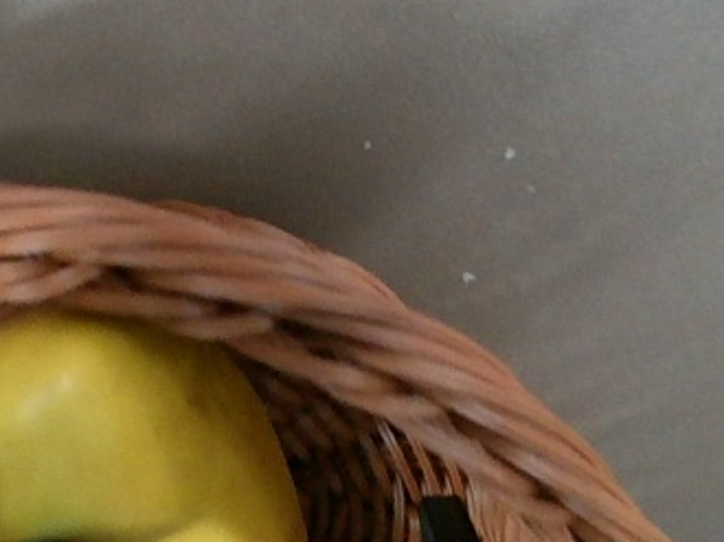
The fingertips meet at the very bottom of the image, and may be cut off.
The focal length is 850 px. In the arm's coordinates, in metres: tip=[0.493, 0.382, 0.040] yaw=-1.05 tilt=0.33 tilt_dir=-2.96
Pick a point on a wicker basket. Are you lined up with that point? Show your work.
Wicker basket: pixel (249, 275)
Where the gripper would land: (238, 534)
Offset right in the image: about 0.007 m
Offset up in the image: about 0.069 m
Image right, in the arm's axes = (cos(yaw), sin(yaw)) = (cos(-1.05), sin(-1.05)) = (0.498, -0.867)
Image up, in the arm's axes = (-sin(yaw), cos(yaw)) = (0.867, 0.498)
Move = offset right * image right + offset up * image up = 0.007 * (0.498, -0.867) + 0.069 * (0.867, 0.498) = (0.063, 0.028) m
Target = tip + move = (0.493, 0.382) + (0.063, 0.028) = (0.556, 0.410) m
Length of the move = sqrt(0.063^2 + 0.028^2) = 0.069 m
Lined up (within 0.02 m)? 0.069 >= 0.02, so no
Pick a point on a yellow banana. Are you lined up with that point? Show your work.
Yellow banana: pixel (183, 510)
Where the gripper would land: (238, 534)
Offset right in the image: about -0.004 m
Offset up in the image: about 0.024 m
Image right, in the arm's axes = (cos(yaw), sin(yaw)) = (cos(-1.05), sin(-1.05)) = (0.498, -0.867)
Image up, in the arm's axes = (-sin(yaw), cos(yaw)) = (0.867, 0.498)
Move = offset right * image right + offset up * image up = -0.004 * (0.498, -0.867) + 0.024 * (0.867, 0.498) = (0.019, 0.015) m
Target = tip + move = (0.493, 0.382) + (0.019, 0.015) = (0.512, 0.397) m
Length of the move = sqrt(0.019^2 + 0.015^2) = 0.024 m
Lined up (within 0.02 m)? 0.024 >= 0.02, so no
